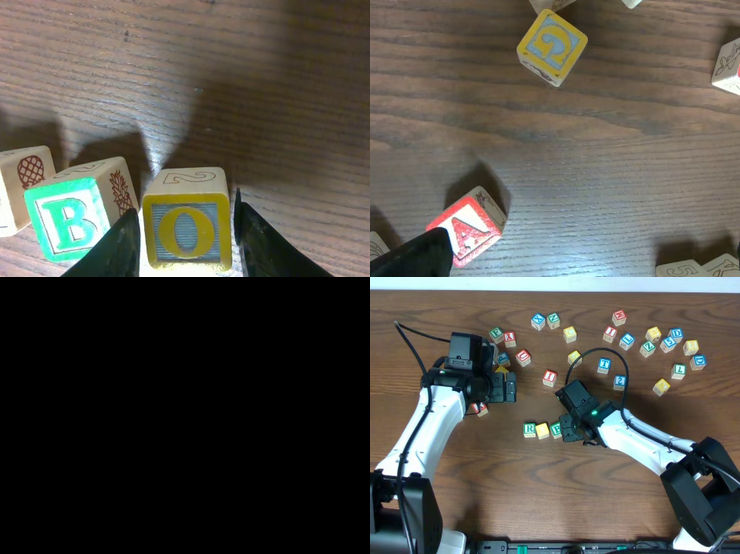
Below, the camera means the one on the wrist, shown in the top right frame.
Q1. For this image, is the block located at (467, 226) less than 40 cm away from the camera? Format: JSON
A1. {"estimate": true}

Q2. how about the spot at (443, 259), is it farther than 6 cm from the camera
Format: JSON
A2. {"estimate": true}

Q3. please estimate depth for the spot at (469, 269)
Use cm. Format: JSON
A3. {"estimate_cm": 20.0}

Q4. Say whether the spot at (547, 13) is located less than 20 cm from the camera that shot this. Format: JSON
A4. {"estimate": true}

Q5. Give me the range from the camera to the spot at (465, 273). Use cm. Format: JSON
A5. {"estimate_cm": 20.0}

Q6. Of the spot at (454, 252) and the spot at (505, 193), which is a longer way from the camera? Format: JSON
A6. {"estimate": "spot at (505, 193)"}

